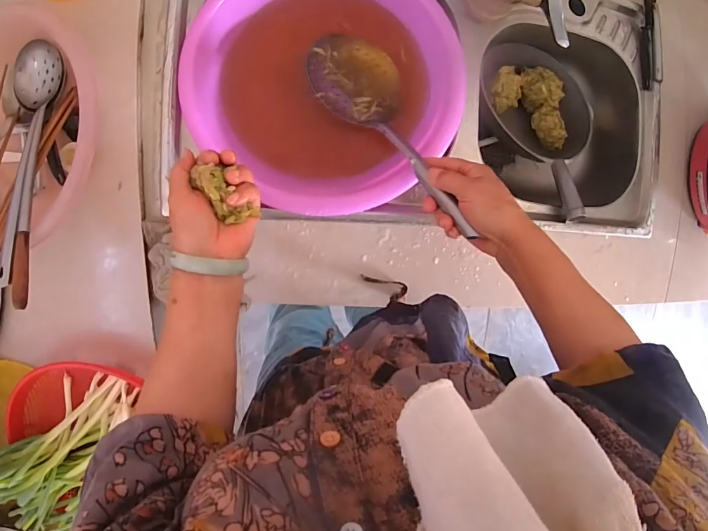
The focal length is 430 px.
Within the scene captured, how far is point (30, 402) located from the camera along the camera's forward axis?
502mm

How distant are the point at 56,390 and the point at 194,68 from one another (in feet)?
1.63

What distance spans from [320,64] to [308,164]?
14.7cm

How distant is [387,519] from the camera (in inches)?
7.65

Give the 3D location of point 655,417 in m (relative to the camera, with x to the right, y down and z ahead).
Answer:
(0.214, 0.107, 0.235)

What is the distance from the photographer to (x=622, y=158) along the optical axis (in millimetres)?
601

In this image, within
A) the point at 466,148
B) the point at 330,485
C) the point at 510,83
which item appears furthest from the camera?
the point at 510,83

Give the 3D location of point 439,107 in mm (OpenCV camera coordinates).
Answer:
(112, -201, 522)

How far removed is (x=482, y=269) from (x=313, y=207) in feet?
0.78

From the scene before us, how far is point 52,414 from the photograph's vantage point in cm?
51.9

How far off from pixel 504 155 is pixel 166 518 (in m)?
0.65

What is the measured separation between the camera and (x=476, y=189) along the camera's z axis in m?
0.41

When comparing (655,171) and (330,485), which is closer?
(330,485)

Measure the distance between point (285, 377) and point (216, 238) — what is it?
0.14m

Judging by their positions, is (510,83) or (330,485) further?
(510,83)

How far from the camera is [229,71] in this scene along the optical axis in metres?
0.51

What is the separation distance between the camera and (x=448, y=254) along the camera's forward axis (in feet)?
1.81

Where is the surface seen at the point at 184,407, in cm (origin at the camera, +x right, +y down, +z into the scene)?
(-13.8, 11.8, 32.4)

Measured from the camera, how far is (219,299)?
373 millimetres

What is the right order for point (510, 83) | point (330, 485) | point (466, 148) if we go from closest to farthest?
point (330, 485)
point (466, 148)
point (510, 83)

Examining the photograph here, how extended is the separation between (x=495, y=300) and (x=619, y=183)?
0.30 m

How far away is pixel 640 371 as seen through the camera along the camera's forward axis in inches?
11.32
